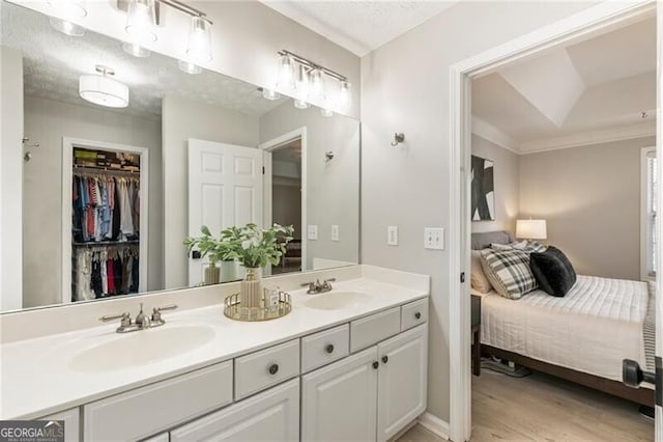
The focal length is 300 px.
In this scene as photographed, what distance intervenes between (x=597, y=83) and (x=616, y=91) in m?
0.22

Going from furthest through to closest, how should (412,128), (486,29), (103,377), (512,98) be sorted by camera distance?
(512,98)
(412,128)
(486,29)
(103,377)

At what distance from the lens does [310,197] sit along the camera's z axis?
203 cm

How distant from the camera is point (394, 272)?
6.55 feet

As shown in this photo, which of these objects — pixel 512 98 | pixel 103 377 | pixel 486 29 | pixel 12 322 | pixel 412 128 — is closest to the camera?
pixel 103 377

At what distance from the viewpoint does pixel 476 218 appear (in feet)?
11.5

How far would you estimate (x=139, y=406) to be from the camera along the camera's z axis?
0.83 meters

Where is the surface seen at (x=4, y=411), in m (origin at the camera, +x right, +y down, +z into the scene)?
(-0.74, 0.43, 0.69)

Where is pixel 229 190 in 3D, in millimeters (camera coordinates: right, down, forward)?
(-565, -169, 1679)

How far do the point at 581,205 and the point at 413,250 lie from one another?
3.77m

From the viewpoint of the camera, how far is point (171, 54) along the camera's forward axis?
139 centimetres

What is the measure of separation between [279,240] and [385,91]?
1221 mm

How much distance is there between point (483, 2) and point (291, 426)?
2188mm

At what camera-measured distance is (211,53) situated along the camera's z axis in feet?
4.91

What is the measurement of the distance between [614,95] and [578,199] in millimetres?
1396

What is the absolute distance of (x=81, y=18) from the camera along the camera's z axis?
118 centimetres

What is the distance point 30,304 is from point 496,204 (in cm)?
447

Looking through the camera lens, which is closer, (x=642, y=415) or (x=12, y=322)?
(x=12, y=322)

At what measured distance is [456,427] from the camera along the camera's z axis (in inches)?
66.1

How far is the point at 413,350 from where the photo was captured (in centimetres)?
171

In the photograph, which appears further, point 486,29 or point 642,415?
point 642,415

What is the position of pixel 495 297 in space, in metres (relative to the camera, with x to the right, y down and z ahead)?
(1.41, 0.65, 2.59)

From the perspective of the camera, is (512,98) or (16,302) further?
(512,98)
